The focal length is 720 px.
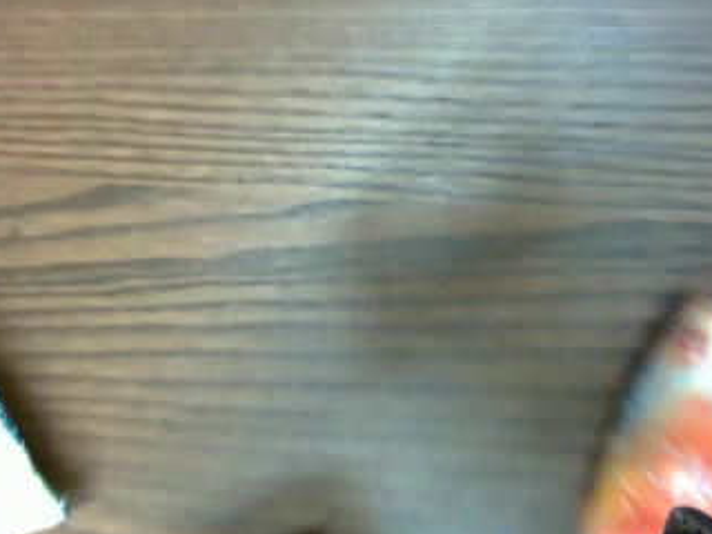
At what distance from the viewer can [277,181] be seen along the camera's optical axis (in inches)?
9.09

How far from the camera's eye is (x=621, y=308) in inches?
8.53

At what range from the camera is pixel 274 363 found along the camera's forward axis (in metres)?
0.240

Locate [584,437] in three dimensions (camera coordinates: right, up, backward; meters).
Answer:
(0.069, -0.052, -0.223)

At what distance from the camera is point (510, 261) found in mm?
221

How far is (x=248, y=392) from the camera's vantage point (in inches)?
9.58

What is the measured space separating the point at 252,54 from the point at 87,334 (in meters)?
0.114

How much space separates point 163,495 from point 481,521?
112 millimetres

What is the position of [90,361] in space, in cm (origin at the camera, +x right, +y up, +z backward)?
(-9.6, -3.4, -25.4)

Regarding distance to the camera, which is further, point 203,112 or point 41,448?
point 41,448

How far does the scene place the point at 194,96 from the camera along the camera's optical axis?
0.232 meters

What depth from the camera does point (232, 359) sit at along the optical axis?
0.243 metres

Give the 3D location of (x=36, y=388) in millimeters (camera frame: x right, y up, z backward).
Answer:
(-119, -45, -260)

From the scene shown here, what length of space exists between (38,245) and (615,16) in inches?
7.88

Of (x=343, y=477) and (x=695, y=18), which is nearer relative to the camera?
(x=695, y=18)

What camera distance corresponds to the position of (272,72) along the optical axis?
22.6cm

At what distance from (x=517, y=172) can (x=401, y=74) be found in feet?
0.148

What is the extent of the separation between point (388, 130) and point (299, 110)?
29mm

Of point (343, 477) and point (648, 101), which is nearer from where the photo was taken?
point (648, 101)

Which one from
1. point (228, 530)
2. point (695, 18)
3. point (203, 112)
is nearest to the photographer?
point (695, 18)

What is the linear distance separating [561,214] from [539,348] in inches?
1.60

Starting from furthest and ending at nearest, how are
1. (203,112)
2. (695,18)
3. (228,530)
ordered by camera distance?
1. (228,530)
2. (203,112)
3. (695,18)

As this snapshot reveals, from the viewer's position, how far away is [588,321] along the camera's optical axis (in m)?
0.219
